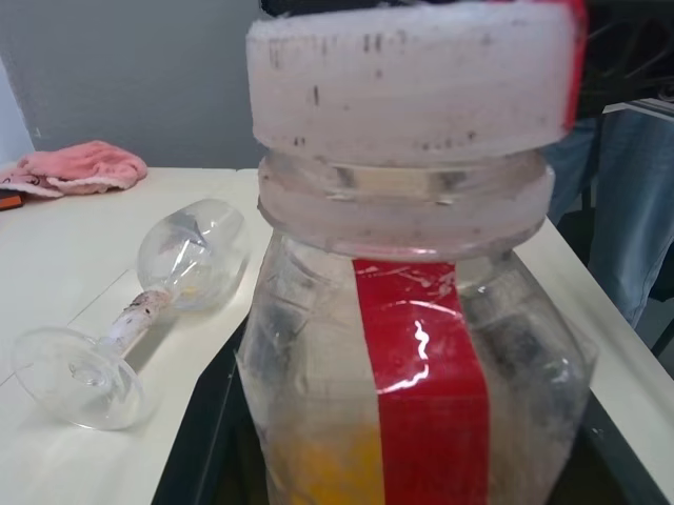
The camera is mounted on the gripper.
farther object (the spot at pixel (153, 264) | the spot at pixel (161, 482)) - the spot at pixel (153, 264)
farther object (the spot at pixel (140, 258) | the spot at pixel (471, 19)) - the spot at pixel (140, 258)
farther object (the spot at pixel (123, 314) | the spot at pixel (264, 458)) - the spot at pixel (123, 314)
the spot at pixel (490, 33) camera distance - 0.06 m
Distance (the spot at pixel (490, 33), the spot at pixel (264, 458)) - 0.07 m
